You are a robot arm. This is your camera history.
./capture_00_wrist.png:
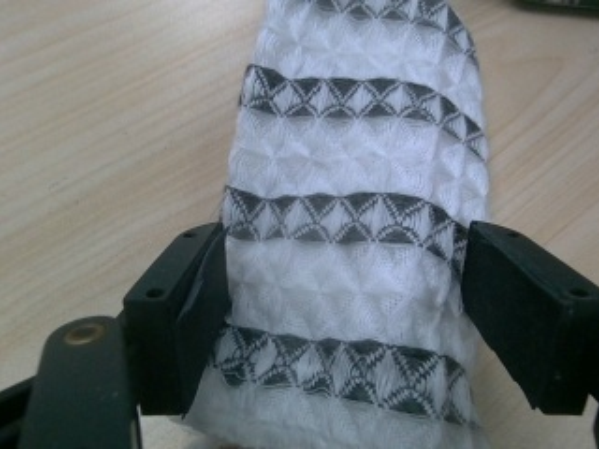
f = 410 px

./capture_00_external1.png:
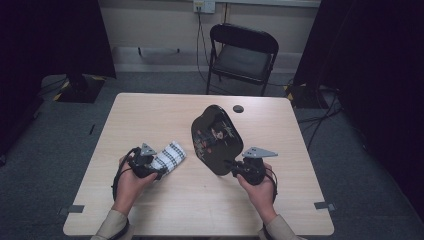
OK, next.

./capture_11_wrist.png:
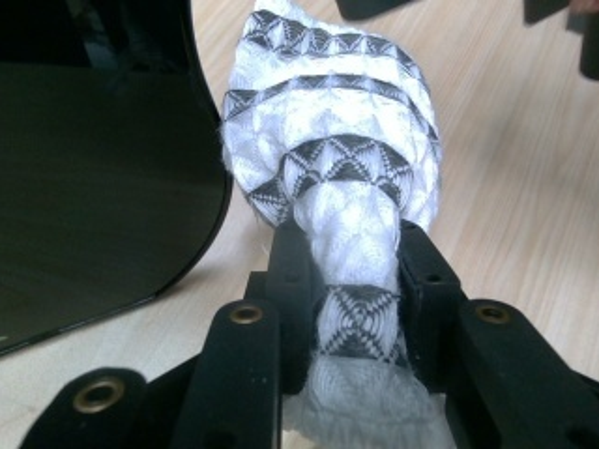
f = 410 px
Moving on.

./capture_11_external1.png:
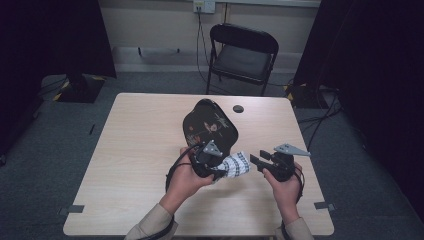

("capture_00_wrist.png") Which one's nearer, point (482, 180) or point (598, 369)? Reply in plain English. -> Of the two, point (482, 180) and point (598, 369), the one nearest the camera is point (598, 369).
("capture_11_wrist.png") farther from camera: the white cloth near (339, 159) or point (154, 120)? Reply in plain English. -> Comparing how far the white cloth near (339, 159) and point (154, 120) are from the camera, the farther is point (154, 120).
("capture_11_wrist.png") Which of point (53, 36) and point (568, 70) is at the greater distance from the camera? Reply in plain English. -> Looking at point (53, 36) and point (568, 70), the one further back is point (568, 70).
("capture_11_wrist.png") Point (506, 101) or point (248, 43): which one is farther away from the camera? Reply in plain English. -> From the camera's viewpoint, the farther of point (506, 101) and point (248, 43) is point (506, 101).
